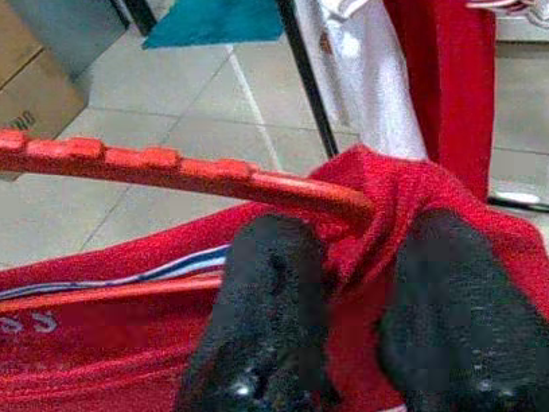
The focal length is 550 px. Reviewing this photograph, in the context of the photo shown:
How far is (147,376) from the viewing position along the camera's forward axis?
5.16 inches

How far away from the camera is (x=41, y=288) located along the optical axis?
5.55 inches

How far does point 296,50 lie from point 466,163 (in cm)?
31.1

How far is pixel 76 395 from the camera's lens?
13.8 cm

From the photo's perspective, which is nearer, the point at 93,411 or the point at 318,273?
the point at 318,273

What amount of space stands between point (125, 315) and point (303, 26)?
71.2 centimetres

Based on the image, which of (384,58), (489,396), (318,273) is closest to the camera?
(489,396)

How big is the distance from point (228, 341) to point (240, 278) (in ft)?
0.037

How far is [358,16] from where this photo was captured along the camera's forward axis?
0.597 meters

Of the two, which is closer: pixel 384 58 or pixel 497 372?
pixel 497 372

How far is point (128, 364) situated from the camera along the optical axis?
129mm

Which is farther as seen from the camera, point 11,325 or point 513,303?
point 11,325

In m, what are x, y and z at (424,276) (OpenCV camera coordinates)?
(0.021, 0.010, 0.075)

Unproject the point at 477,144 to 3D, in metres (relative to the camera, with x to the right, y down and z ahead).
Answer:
(0.251, -0.075, 0.649)

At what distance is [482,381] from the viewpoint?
5.9 cm

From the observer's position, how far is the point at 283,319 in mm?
67

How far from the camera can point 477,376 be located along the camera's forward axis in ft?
0.195

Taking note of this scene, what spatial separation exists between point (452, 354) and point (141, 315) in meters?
0.085

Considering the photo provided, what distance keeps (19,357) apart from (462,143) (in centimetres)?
60.0

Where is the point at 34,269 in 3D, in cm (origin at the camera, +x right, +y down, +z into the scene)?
(-5.9, 1.6, 14.0)

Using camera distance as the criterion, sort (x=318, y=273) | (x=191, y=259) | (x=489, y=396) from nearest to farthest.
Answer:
(x=489, y=396)
(x=318, y=273)
(x=191, y=259)

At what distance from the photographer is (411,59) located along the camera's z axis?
70.6cm

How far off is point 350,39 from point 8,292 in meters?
0.548
